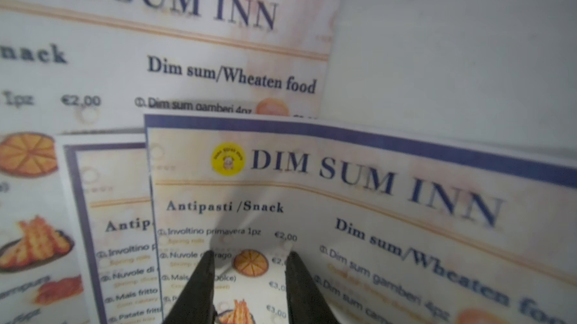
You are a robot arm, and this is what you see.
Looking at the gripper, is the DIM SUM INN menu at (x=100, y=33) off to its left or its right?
left
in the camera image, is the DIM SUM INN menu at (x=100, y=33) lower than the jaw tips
no
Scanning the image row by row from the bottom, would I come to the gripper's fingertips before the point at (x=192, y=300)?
no
